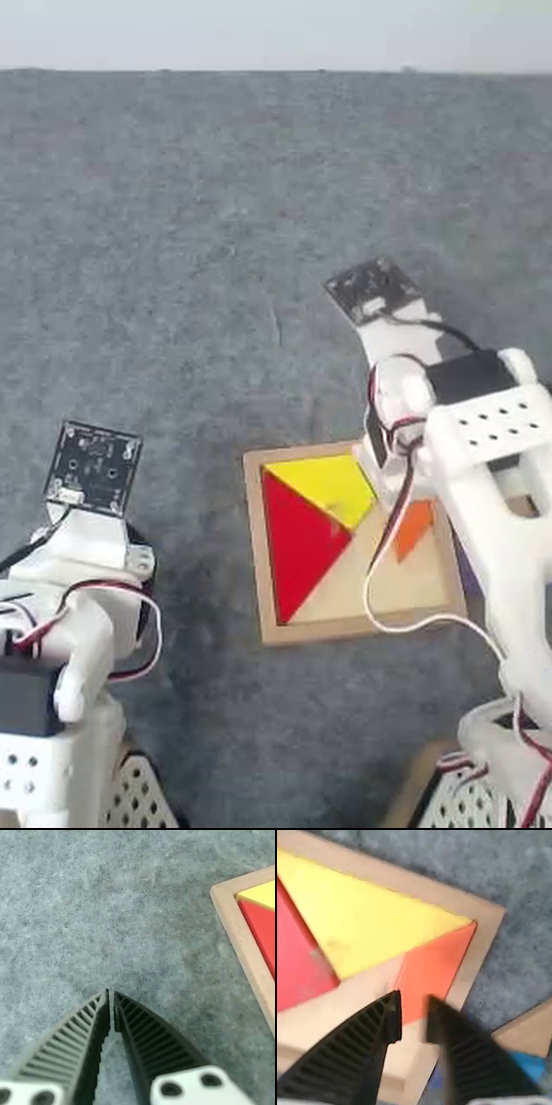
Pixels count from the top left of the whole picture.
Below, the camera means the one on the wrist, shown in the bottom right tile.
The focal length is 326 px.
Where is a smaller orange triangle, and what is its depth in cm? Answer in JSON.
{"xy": [432, 968], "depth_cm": 15.8}
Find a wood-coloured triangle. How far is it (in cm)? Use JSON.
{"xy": [534, 1029], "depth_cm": 17.0}
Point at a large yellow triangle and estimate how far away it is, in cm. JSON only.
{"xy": [357, 926], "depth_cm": 15.1}
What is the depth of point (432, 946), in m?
0.15
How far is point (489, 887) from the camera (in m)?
0.15
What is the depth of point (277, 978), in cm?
15.8
